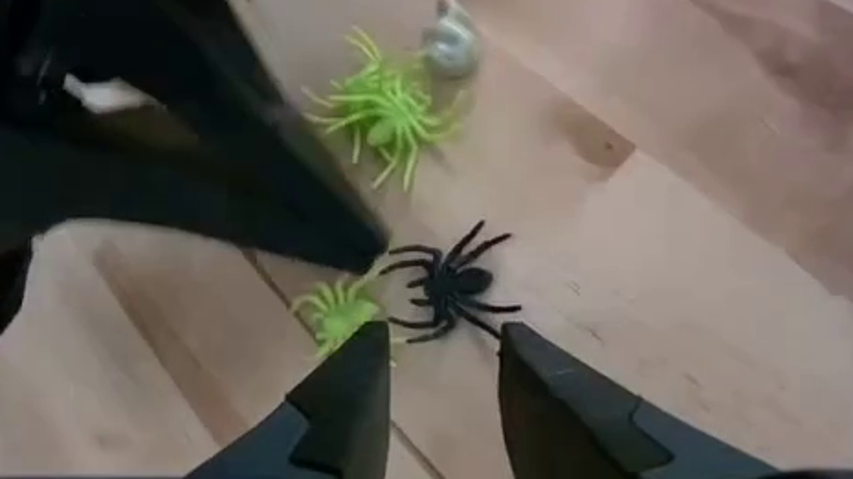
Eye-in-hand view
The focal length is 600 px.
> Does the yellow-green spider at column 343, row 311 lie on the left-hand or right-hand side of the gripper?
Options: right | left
left
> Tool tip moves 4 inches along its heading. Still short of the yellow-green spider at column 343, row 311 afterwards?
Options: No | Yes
No
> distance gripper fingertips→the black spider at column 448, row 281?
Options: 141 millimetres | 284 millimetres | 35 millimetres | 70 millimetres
35 millimetres
